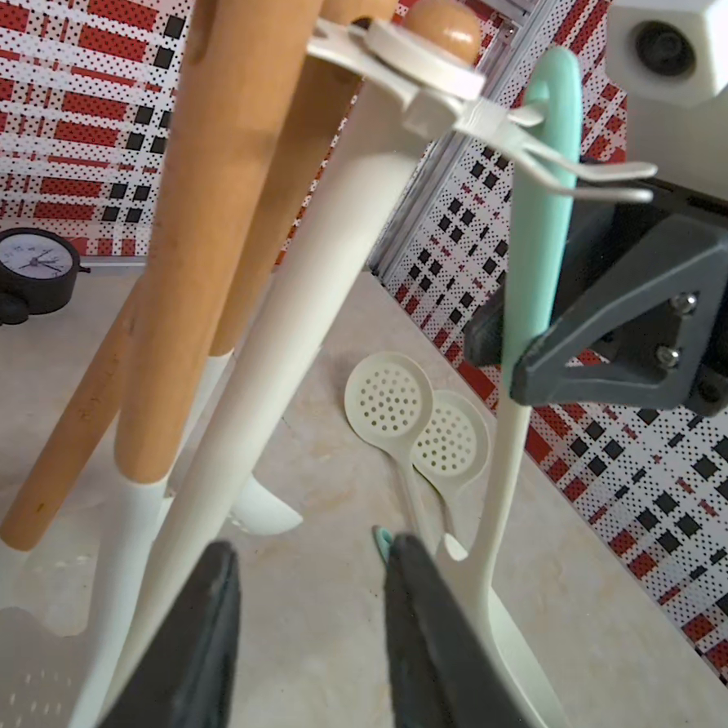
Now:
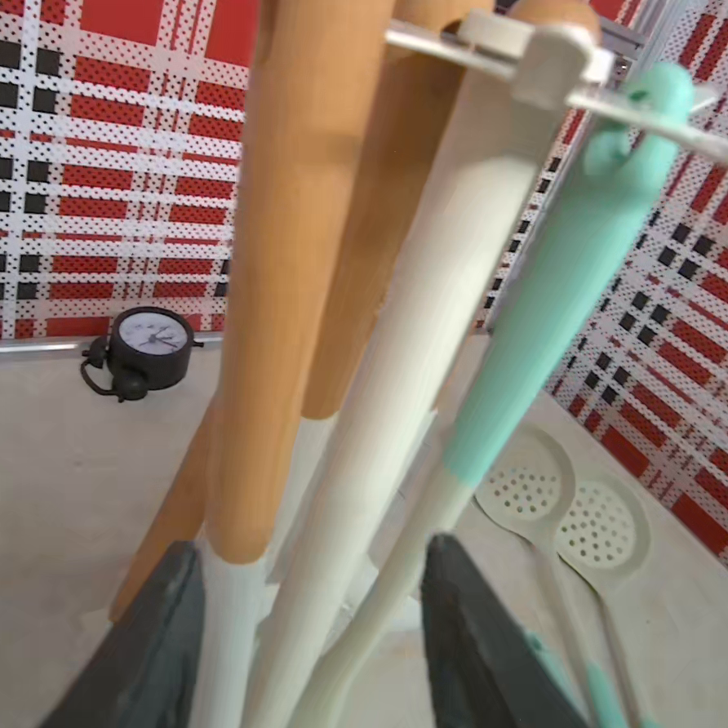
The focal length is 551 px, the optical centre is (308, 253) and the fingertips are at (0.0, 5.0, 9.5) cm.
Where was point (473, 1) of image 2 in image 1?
[379, 0]
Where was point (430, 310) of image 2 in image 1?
[324, 275]
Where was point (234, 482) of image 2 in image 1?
[144, 415]
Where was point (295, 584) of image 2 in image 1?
[188, 498]
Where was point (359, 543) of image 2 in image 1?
[247, 464]
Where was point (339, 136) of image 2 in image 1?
[261, 134]
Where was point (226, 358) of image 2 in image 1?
[138, 303]
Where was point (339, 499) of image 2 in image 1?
[234, 428]
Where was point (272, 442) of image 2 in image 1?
[181, 381]
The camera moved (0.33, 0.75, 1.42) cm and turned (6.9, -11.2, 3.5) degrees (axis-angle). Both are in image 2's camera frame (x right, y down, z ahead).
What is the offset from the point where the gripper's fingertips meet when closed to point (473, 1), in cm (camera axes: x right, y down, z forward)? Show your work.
In image 1: (379, 0)
Lens distortion: small
Without the rotation = (379, 0) rotated by (-6.9, 11.2, -3.5) degrees = (473, 61)
Parallax in y = 61 - 1 = 60 px
Pixels from centre = 61 - 253 = -192 px
Depth = (focal length * move down - pixels from centre * move ahead) / parallax = (551 * 0.75 - (-192) * 1.42) / 60 = (413.25 - (-272.64)) / 60 = 685.89 / 60 = 11.4 cm
Right of the camera: about 3.4 cm
Down from the camera: about -4.9 cm
From the fingertips = (right, down, depth) - fingertips = (3.4, -4.9, 11.4) - (0.0, 5.0, 9.5) = (3.4, -9.9, 1.9) cm
Would closing now pinch that exact spot? no
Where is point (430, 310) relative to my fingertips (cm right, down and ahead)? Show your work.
In image 1: (324, 275)
Lens distortion: small, but non-square pixels can throw off triangulation
Depth by eye: about 11.2 cm
Right of the camera = (x - centre x) * depth / focal length = (430 - 308) * 11.2 / 551 = 2.5 cm
Down from the camera = (y - centre y) * depth / focal length = (310 - 253) * 11.2 / 551 = 1.2 cm
From the fingertips = (right, down, depth) - fingertips = (2.5, 1.2, 11.2) - (0.0, 5.0, 9.5) = (2.5, -3.8, 1.7) cm
Would closing now pinch that exact spot? no
